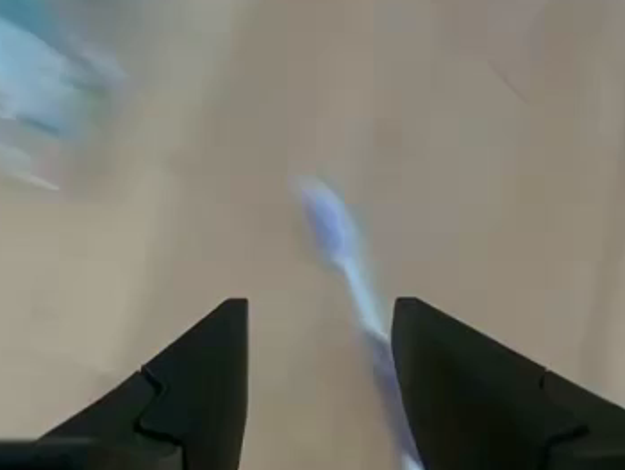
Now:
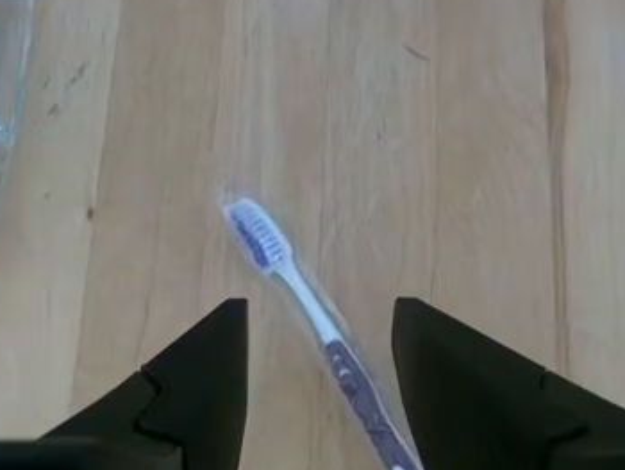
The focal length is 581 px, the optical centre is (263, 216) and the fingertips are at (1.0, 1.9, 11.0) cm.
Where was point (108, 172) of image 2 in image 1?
[206, 136]
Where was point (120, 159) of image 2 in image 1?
[220, 127]
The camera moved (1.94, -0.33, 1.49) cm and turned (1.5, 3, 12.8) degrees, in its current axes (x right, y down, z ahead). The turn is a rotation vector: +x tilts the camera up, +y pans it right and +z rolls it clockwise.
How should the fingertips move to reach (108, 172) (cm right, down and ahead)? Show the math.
Match in image 1: (206, 136)
Lens distortion: small
Corrected for the turn = (206, 136) rotated by (-1.5, -3, -12.8) degrees = (161, 169)
Shift in x = 161 - 108 = 53 px
Pixels from centre = 161 - 263 = -102 px
Depth = (focal length * move right - pixels from centre * move ahead) / shift = (581 * 1.94 - (-102) * 1.49) / 53 = (1127.14 - (-151.98)) / 53 = 1279.12 / 53 = 24.1 cm
Right of the camera = (x - centre x) * depth / focal length = (108 - 263) * 24.1 / 581 = -6.4 cm
Down from the camera = (y - centre y) * depth / focal length = (172 - 216) * 24.1 / 581 = -1.8 cm
Offset = (right, down, depth) - fingertips = (-6.4, -1.8, 24.1) - (1.0, 1.9, 11.0) = (-7.4, -3.7, 13.1) cm
Between the fingers? no
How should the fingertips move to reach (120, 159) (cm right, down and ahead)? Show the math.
Match in image 1: (220, 127)
Lens distortion: small
Corrected for the turn = (220, 127) rotated by (-1.5, -3, -12.8) degrees = (173, 157)
Shift in x = 173 - 120 = 53 px
Pixels from centre = 173 - 263 = -90 px
Depth = (focal length * move right - pixels from centre * move ahead) / shift = (581 * 1.94 - (-90) * 1.49) / 53 = (1127.14 - (-134.1)) / 53 = 1261.24 / 53 = 23.8 cm
Right of the camera = (x - centre x) * depth / focal length = (120 - 263) * 23.8 / 581 = -5.9 cm
Down from the camera = (y - centre y) * depth / focal length = (159 - 216) * 23.8 / 581 = -2.3 cm
Offset = (right, down, depth) - fingertips = (-5.9, -2.3, 23.8) - (1.0, 1.9, 11.0) = (-6.9, -4.2, 12.8) cm
Between the fingers? no
